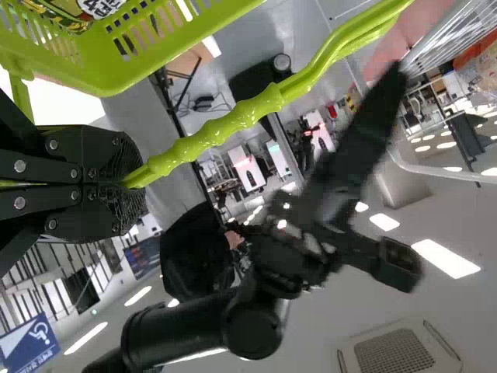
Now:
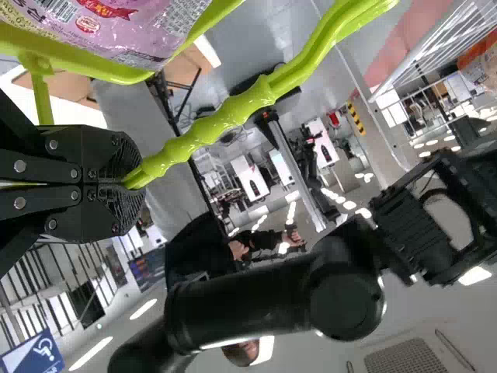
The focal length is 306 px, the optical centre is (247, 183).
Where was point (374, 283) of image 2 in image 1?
moved
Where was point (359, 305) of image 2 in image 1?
moved
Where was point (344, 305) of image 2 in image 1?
moved
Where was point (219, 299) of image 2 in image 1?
moved
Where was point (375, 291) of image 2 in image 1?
moved
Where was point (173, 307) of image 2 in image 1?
moved
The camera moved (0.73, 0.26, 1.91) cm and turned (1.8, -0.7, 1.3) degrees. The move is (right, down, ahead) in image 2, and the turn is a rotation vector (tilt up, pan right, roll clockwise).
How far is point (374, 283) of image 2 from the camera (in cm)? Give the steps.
Same point in image 1: it moved, so can't triangulate
Depth ≈ 27.4 cm
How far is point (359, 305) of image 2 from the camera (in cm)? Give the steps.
Same point in image 1: it moved, so can't triangulate
Depth ≈ 27.4 cm
